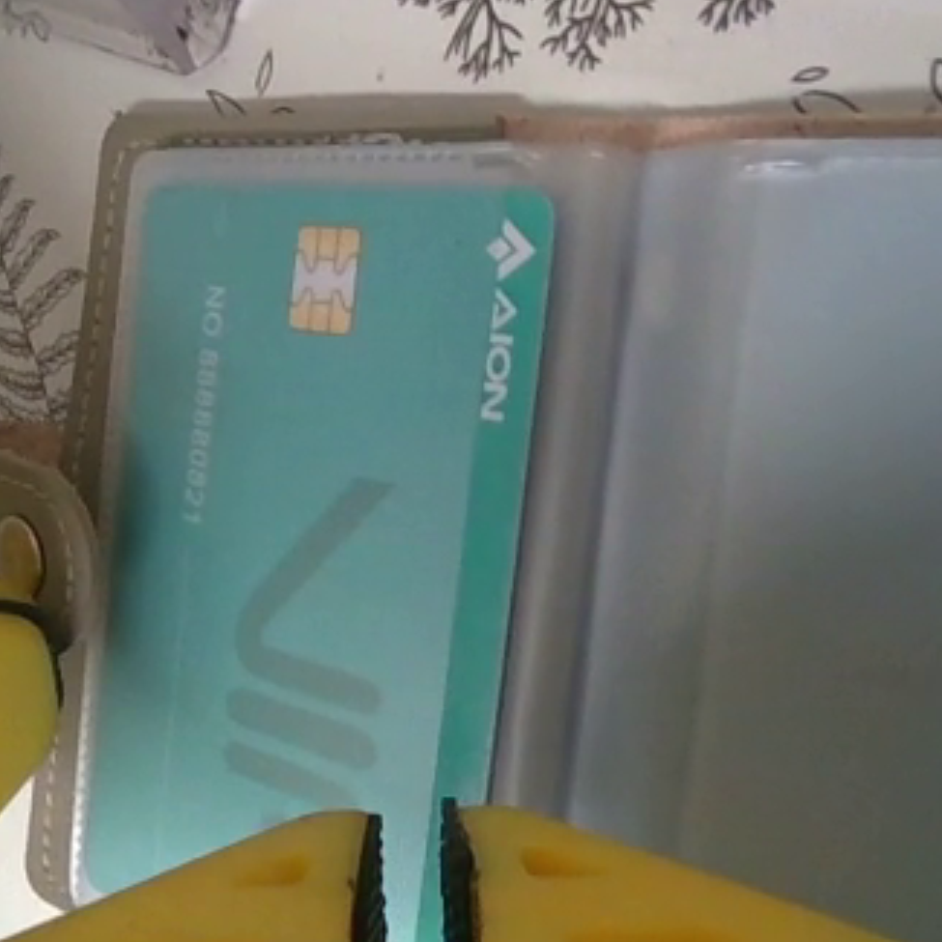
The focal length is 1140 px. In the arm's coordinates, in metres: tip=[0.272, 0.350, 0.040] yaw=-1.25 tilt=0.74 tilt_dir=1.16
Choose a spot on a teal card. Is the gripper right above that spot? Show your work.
Teal card: pixel (328, 372)
Going straight down, the gripper lands at: (509, 809)
Offset right in the image ≈ -0.020 m
Offset up in the image ≈ 0.042 m
Image right, in the arm's axes = (cos(yaw), sin(yaw)) = (cos(-1.25), sin(-1.25)) = (0.315, -0.949)
Image up, in the arm's axes = (-sin(yaw), cos(yaw)) = (0.949, 0.315)
Move = offset right * image right + offset up * image up = -0.020 * (0.315, -0.949) + 0.042 * (0.949, 0.315) = (0.034, 0.032) m
Target = tip + move = (0.272, 0.350) + (0.034, 0.032) = (0.306, 0.382) m
Distance to move = sqrt(0.034^2 + 0.032^2) = 0.047 m
Lined up (within 0.02 m)? 0.047 >= 0.02, so no
